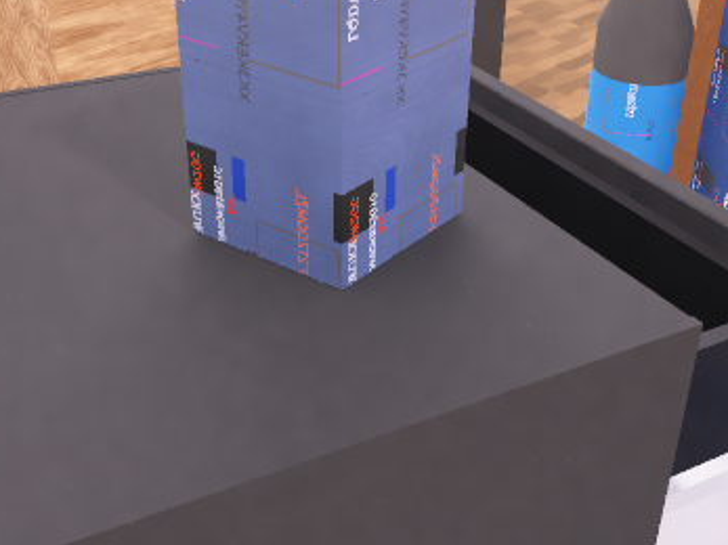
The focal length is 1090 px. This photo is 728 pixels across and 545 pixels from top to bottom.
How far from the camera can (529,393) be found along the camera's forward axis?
1.094ft

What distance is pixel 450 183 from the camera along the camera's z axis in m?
0.42

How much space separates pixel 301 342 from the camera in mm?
351

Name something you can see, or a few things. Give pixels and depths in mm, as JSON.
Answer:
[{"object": "bottle", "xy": [647, 34], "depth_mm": 822}]

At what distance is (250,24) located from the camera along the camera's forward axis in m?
0.35

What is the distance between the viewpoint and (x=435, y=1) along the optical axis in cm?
36.8
